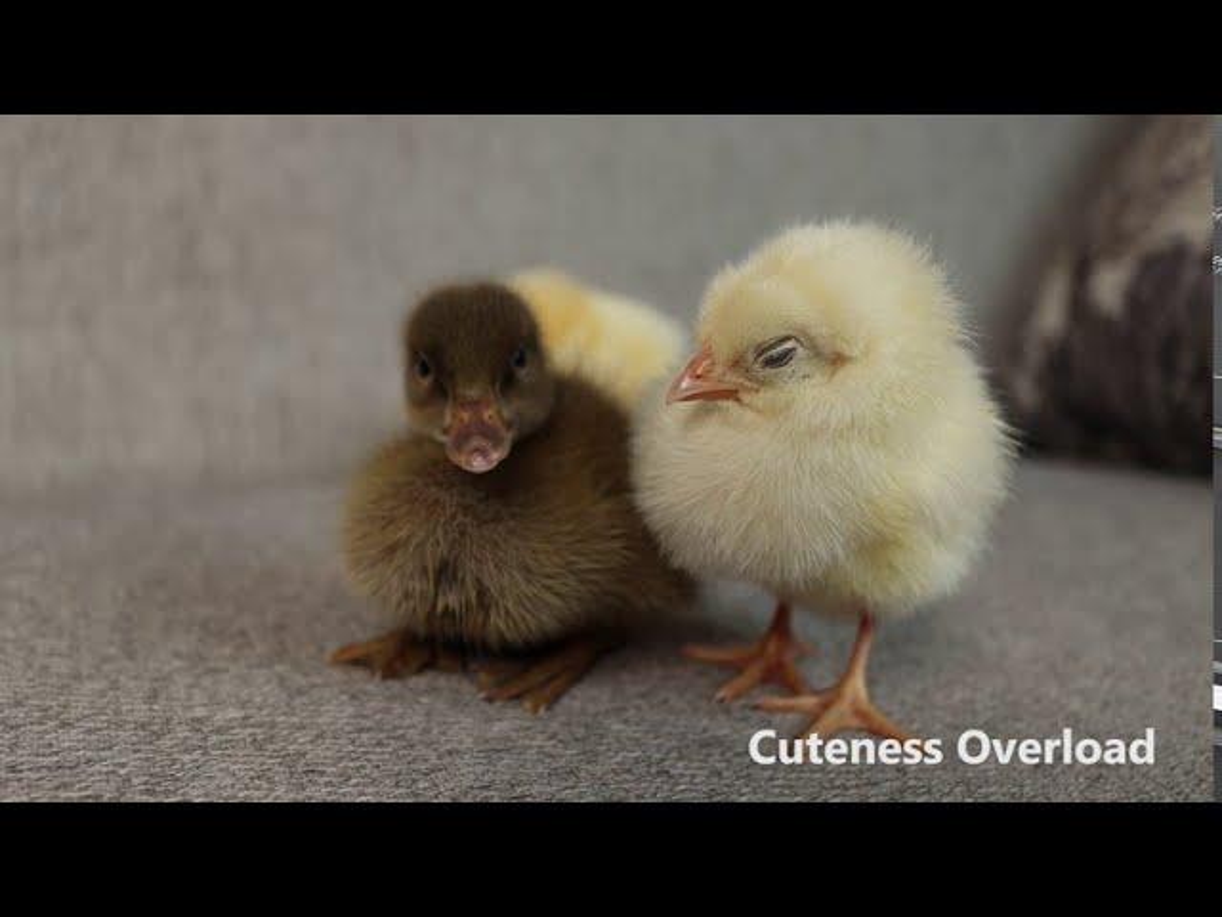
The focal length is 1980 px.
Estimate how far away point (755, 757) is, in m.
0.39
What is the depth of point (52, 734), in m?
0.38
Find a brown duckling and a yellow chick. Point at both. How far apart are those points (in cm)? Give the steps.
Brown duckling: at (501, 509), depth ≈ 41.1 cm
Yellow chick: at (825, 451), depth ≈ 38.0 cm
Gap across the image ≈ 6.5 cm
Depth gap = 41.1 - 38.0 = 3.1 cm
Total distance = √(gap across the image² + depth gap²) = √(6.5² + 3.1²) = 7.2 cm
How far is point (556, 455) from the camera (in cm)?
42.0
